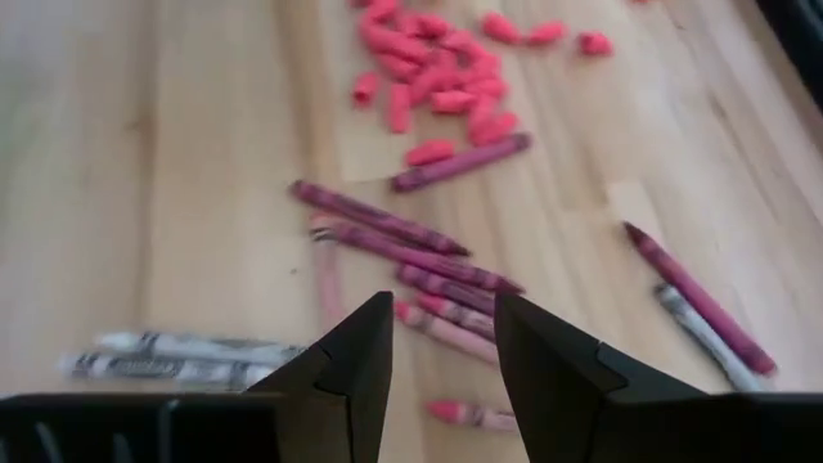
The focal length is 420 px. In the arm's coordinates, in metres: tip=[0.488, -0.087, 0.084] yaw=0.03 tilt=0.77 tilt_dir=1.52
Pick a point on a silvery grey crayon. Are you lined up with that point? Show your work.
Silvery grey crayon: at (187, 346)
Going straight down, the gripper lands at: (420, 350)
Gap right in the image ≈ -0.097 m
Gap up in the image ≈ -0.001 m
Image right, in the arm's axes = (cos(yaw), sin(yaw)) = (cos(0.03), sin(0.03)) = (1.000, 0.030)
Image up, in the arm's axes = (-sin(yaw), cos(yaw)) = (-0.030, 1.000)
Move = gap right × image right + gap up × image up = -0.097 × (1.000, 0.030) + (-0.001) × (-0.030, 1.000) = (-0.097, -0.004) m
Target = tip + move = (0.488, -0.087) + (-0.097, -0.004) = (0.391, -0.091) m
Distance to move = √((-0.097)² + (-0.004)²) = 0.097 m
Lined up (within 0.02 m)? 0.097 ≥ 0.02, so no
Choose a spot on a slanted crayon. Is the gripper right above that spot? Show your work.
Slanted crayon: at (352, 236)
Going straight down, the gripper lands at: (420, 350)
Gap right in the image ≈ -0.032 m
Gap up in the image ≈ 0.051 m
Image right, in the arm's axes = (cos(yaw), sin(yaw)) = (cos(0.03), sin(0.03)) = (1.000, 0.030)
Image up, in the arm's axes = (-sin(yaw), cos(yaw)) = (-0.030, 1.000)
Move = gap right × image right + gap up × image up = -0.032 × (1.000, 0.030) + 0.051 × (-0.030, 1.000) = (-0.034, 0.050) m
Target = tip + move = (0.488, -0.087) + (-0.034, 0.050) = (0.454, -0.037) m
Distance to move = √((-0.034)² + 0.050²) = 0.060 m
Lined up (within 0.02 m)? 0.060 ≥ 0.02, so no
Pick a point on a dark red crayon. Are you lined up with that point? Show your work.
Dark red crayon: at (661, 261)
Going straight down, the gripper lands at: (420, 350)
Gap right in the image ≈ 0.118 m
Gap up in the image ≈ 0.042 m
Image right, in the arm's axes = (cos(yaw), sin(yaw)) = (cos(0.03), sin(0.03)) = (1.000, 0.030)
Image up, in the arm's axes = (-sin(yaw), cos(yaw)) = (-0.030, 1.000)
Move = gap right × image right + gap up × image up = 0.118 × (1.000, 0.030) + 0.042 × (-0.030, 1.000) = (0.117, 0.046) m
Target = tip + move = (0.488, -0.087) + (0.117, 0.046) = (0.605, -0.041) m
Distance to move = √(0.117² + 0.046²) = 0.126 m
Lined up (within 0.02 m)? 0.126 ≥ 0.02, so no
